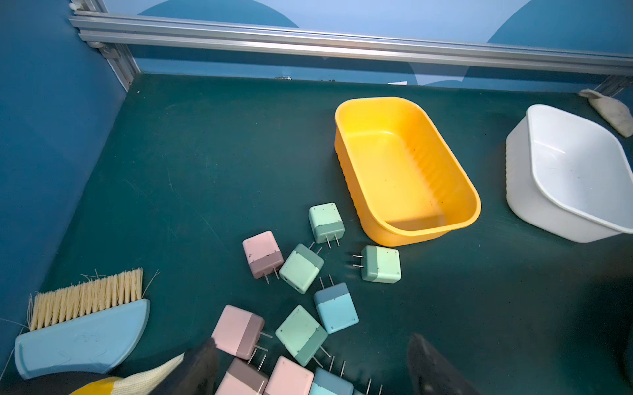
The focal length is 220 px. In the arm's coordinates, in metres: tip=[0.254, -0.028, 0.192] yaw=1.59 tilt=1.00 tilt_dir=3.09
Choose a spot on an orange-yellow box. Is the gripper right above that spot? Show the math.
Orange-yellow box: at (404, 161)
Spot straight below the gripper: (298, 342)
Error right in the image ≈ 0.180 m
Error up in the image ≈ 0.260 m
Image right, in the arm's axes = (cos(yaw), sin(yaw)) = (cos(1.59), sin(1.59)) = (-0.019, 1.000)
Image up, in the arm's axes = (-sin(yaw), cos(yaw)) = (-1.000, -0.019)
Move = error right * image right + error up * image up = 0.180 * (-0.019, 1.000) + 0.260 * (-1.000, -0.019) = (-0.263, 0.175) m
Goal = tip + move = (0.254, -0.028) + (-0.263, 0.175) = (-0.009, 0.147) m
Distance to move = sqrt((-0.263)^2 + 0.175^2) = 0.316 m
Lined up (within 0.02 m)? 0.316 >= 0.02, so no
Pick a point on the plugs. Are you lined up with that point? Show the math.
Plugs: at (301, 268)
Spot straight below the gripper: (298, 342)
Error right in the image ≈ 0.002 m
Error up in the image ≈ 0.072 m
Image right, in the arm's axes = (cos(yaw), sin(yaw)) = (cos(1.59), sin(1.59)) = (-0.019, 1.000)
Image up, in the arm's axes = (-sin(yaw), cos(yaw)) = (-1.000, -0.019)
Move = error right * image right + error up * image up = 0.002 * (-0.019, 1.000) + 0.072 * (-1.000, -0.019) = (-0.072, 0.001) m
Goal = tip + move = (0.254, -0.028) + (-0.072, 0.001) = (0.182, -0.027) m
Distance to move = sqrt((-0.072)^2 + 0.001^2) = 0.072 m
Lined up (within 0.02 m)? 0.072 >= 0.02, so no
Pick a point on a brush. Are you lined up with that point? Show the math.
Brush: at (82, 336)
Spot straight below the gripper: (298, 342)
Error right in the image ≈ -0.225 m
Error up in the image ≈ 0.004 m
Image right, in the arm's axes = (cos(yaw), sin(yaw)) = (cos(1.59), sin(1.59)) = (-0.019, 1.000)
Image up, in the arm's axes = (-sin(yaw), cos(yaw)) = (-1.000, -0.019)
Move = error right * image right + error up * image up = -0.225 * (-0.019, 1.000) + 0.004 * (-1.000, -0.019) = (0.000, -0.225) m
Goal = tip + move = (0.254, -0.028) + (0.000, -0.225) = (0.254, -0.253) m
Distance to move = sqrt(0.000^2 + (-0.225)^2) = 0.225 m
Lined up (within 0.02 m)? 0.225 >= 0.02, so no
